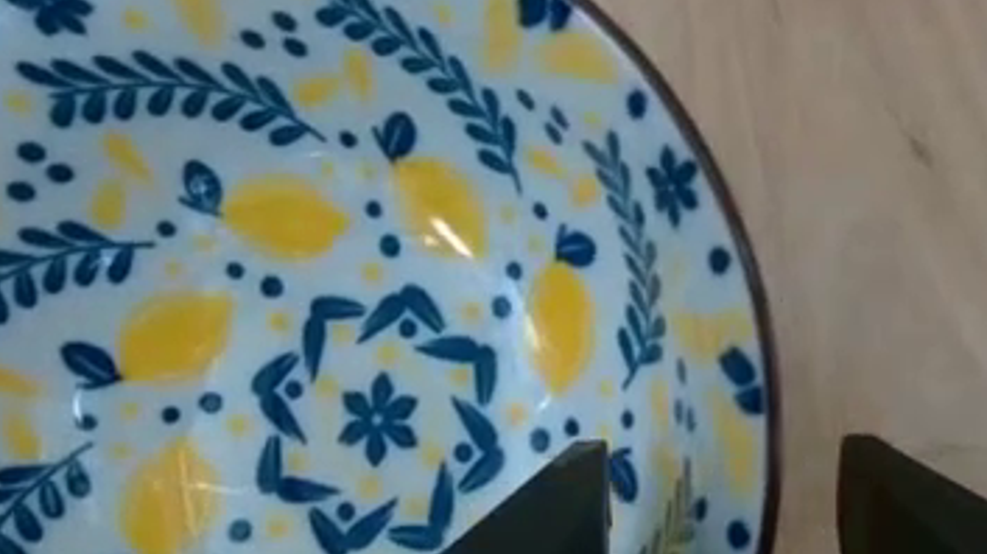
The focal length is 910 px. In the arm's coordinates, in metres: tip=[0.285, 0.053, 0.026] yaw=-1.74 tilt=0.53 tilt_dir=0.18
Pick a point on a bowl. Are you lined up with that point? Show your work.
Bowl: at (233, 342)
Spot straight below the gripper: (716, 471)
Error right in the picture ≈ -0.073 m
Error up in the picture ≈ 0.019 m
Picture right, in the arm's axes = (cos(yaw), sin(yaw)) = (cos(-1.74), sin(-1.74)) = (-0.168, -0.986)
Picture up, in the arm's axes = (-sin(yaw), cos(yaw)) = (0.986, -0.168)
Move = error right · picture right + error up · picture up = -0.073 · (-0.168, -0.986) + 0.019 · (0.986, -0.168) = (0.031, 0.069) m
New position = tip + move = (0.285, 0.053) + (0.031, 0.069) = (0.316, 0.122) m
Length of the move = √(0.031² + 0.069²) = 0.076 m
Lined up (within 0.02 m)? 0.076 ≥ 0.02, so no
